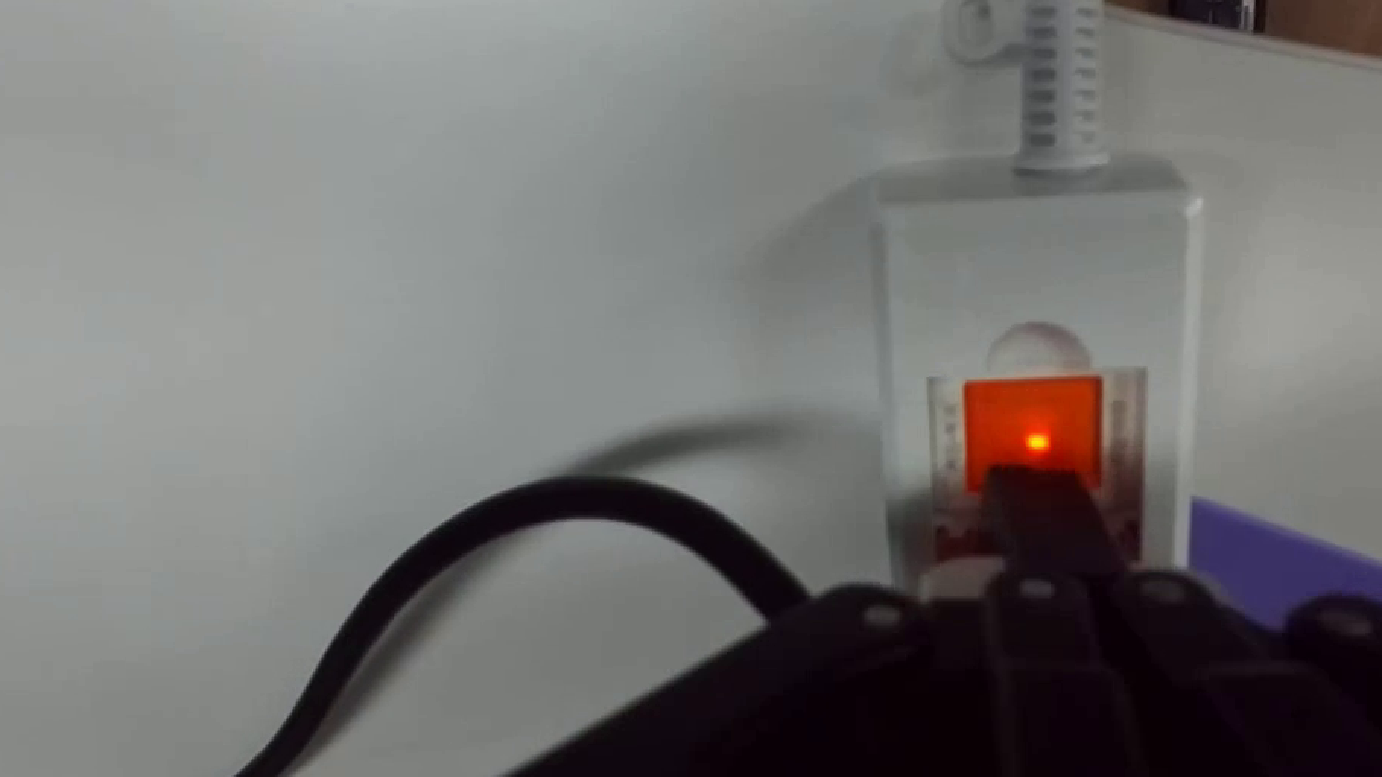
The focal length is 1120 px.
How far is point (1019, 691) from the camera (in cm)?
10.0
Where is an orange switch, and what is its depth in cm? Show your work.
Location: (1031, 415)
Edges: (966, 436), (1100, 430)
Apparent size = sqrt((1100 - 966)**2 + (436 - 430)**2) = 134 px
Real size ~ 2.1 cm
Distance from the camera = focal length * real size / apparent size = 1120 * 2.1 / 134 = 17.6 cm
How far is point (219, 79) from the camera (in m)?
0.198
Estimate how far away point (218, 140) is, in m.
0.203
